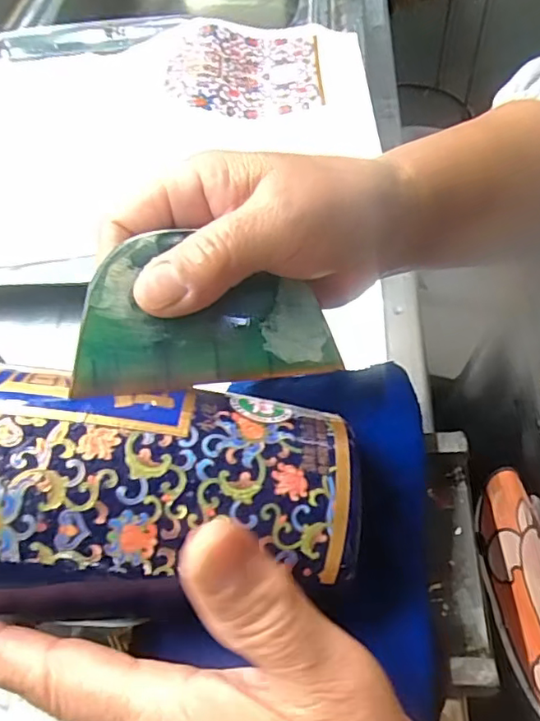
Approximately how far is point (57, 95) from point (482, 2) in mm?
1165

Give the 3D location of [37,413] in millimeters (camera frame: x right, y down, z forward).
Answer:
(-71, 16, 172)

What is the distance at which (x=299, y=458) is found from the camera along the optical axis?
0.179 meters

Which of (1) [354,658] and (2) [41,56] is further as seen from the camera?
(2) [41,56]

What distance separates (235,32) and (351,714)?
575mm

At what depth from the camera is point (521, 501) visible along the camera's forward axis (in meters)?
0.264

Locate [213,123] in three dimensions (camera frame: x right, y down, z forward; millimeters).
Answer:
(-48, -202, 478)

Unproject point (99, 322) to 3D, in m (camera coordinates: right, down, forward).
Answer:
(-0.056, -0.012, 0.185)

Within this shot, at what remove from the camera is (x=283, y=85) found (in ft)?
1.626

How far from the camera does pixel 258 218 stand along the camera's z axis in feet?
0.614

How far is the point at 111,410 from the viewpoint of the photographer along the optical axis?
0.177m

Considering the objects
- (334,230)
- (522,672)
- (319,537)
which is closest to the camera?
(319,537)

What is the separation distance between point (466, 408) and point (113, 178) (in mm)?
630

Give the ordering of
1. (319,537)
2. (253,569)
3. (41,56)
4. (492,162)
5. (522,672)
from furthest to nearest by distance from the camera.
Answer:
1. (41,56)
2. (522,672)
3. (492,162)
4. (319,537)
5. (253,569)

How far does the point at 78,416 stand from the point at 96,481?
0.072 feet

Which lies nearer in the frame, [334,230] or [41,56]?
[334,230]

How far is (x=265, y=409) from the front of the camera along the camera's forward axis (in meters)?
0.194

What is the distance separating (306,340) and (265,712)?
4.79 inches

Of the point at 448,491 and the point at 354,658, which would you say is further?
the point at 448,491

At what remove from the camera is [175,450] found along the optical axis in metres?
0.171

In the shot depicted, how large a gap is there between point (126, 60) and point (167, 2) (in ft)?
1.263

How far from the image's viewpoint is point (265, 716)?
0.468 feet

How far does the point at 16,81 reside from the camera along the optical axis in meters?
0.633
